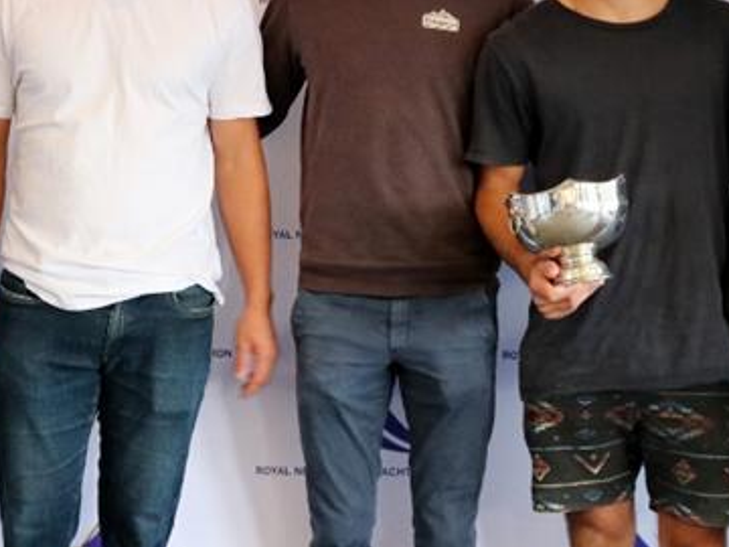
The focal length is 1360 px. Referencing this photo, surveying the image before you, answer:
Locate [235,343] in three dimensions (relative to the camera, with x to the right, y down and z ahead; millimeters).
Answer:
(-262, 141, 2760)

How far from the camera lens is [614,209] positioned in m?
2.35

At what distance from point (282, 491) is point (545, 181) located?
96cm

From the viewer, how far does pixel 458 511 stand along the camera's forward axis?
2.64 metres

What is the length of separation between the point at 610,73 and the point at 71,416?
1177 millimetres

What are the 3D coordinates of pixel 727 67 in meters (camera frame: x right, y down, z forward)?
(0.66, -0.37, 2.51)

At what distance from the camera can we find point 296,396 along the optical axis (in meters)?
2.85

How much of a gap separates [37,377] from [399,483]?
89cm

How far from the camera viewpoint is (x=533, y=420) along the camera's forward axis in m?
2.52

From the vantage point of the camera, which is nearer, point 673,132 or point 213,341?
point 673,132

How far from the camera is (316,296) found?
2.64 m

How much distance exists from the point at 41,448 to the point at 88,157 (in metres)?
0.55

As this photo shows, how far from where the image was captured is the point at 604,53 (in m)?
2.47

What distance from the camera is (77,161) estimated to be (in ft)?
8.13

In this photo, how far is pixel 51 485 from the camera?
256cm

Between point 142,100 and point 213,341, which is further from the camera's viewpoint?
point 213,341

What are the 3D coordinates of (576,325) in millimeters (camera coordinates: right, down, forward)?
(375, 91, 2465)

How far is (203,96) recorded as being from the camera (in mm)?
2595

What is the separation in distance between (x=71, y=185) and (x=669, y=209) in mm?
1080

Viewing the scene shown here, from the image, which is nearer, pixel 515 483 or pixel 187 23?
pixel 187 23

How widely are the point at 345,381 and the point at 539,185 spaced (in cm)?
52
